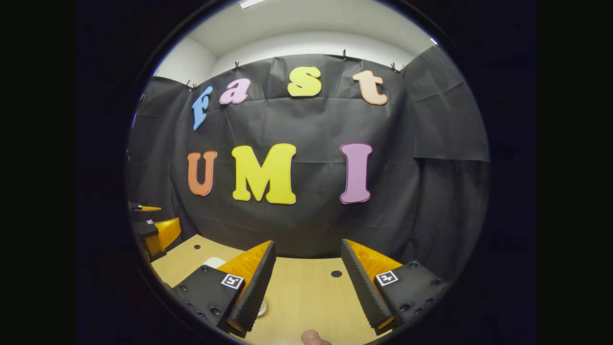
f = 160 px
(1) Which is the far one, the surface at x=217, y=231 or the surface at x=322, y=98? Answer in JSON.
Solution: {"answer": "surface at x=217, y=231"}
